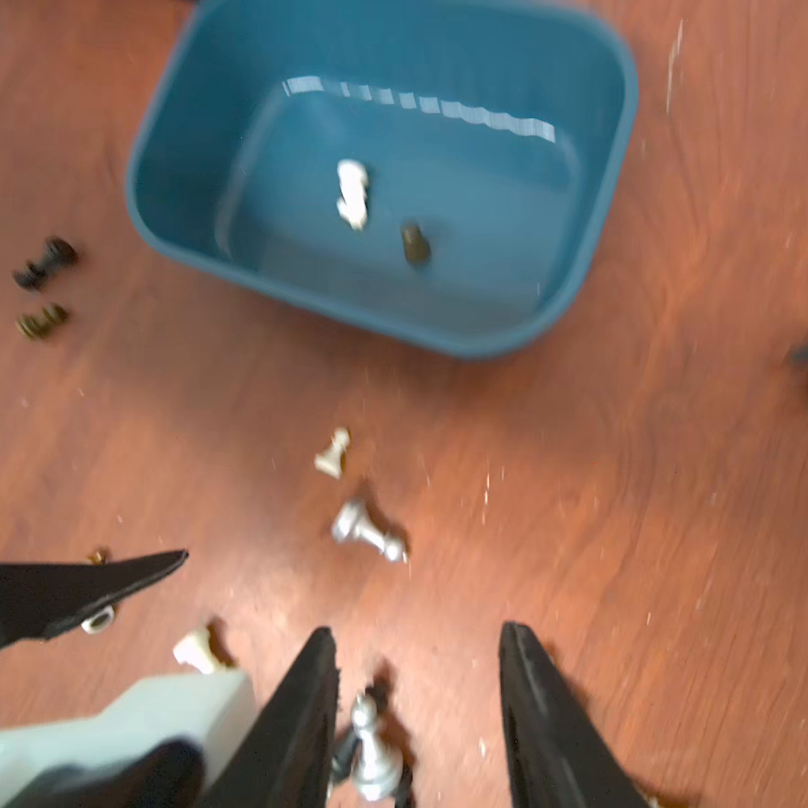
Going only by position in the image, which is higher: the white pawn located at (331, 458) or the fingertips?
the white pawn located at (331, 458)
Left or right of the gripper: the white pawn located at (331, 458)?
left
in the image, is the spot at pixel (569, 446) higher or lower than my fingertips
higher
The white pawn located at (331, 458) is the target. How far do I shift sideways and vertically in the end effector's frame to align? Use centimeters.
left by 5.5 cm, down by 5.5 cm
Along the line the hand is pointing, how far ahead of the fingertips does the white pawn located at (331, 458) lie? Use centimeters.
15.3 cm
